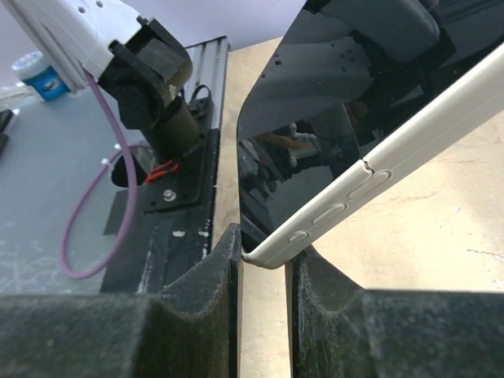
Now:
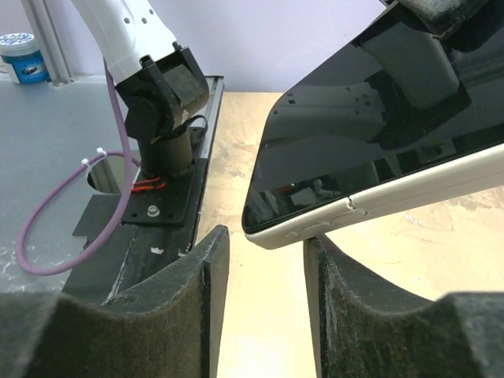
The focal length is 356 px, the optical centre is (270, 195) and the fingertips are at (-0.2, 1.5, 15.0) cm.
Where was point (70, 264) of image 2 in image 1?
[104, 263]
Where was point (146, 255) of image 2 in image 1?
[169, 240]
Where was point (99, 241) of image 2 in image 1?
[124, 234]
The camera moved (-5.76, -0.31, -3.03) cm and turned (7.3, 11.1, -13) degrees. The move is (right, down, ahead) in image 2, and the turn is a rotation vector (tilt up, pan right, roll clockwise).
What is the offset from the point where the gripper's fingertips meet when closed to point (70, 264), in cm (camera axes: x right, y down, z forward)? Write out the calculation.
In image 1: (104, 263)
Lens distortion: small
Corrected for the turn = (104, 263) rotated by (-7.3, -11.1, 13) degrees = (-15, 269)
Shift in x = -15 - 70 = -85 px
Pixels from centre = -15 - 270 = -285 px
Depth = (focal length * move right - pixels from centre * move ahead) / shift = (356 * (-5.76) - (-285) * (-3.03)) / (-85) = (-2050.56 - 863.55) / (-85) = -2914.11 / (-85) = 34.3 cm
Right of the camera ≈ -19.5 cm
Down from the camera ≈ 6.8 cm
From the fingertips = (right, down, depth) - fingertips = (-19.5, 6.8, 34.3) - (-0.2, 1.5, 15.0) = (-19.3, 5.3, 19.3) cm
If I closed now, would that point be between the fingertips? no
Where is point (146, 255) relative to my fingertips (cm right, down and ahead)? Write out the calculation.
In image 1: (169, 240)
Lens distortion: small
Corrected for the turn = (169, 240) rotated by (-7.3, -11.1, 13) degrees = (72, 257)
Shift in x = 72 - 146 = -74 px
Pixels from centre = 72 - 270 = -198 px
Depth = (focal length * move right - pixels from centre * move ahead) / shift = (356 * (-5.76) - (-198) * (-3.03)) / (-74) = (-2050.56 - 599.94) / (-74) = -2650.5 / (-74) = 35.8 cm
Right of the camera = (x - centre x) * depth / focal length = (146 - 270) * 35.8 / 356 = -12.5 cm
Down from the camera = (y - centre y) * depth / focal length = (255 - 195) * 35.8 / 356 = 6.0 cm
From the fingertips = (right, down, depth) - fingertips = (-12.5, 6.0, 35.8) - (-0.2, 1.5, 15.0) = (-12.3, 4.5, 20.8) cm
If I closed now, would that point be between the fingertips? no
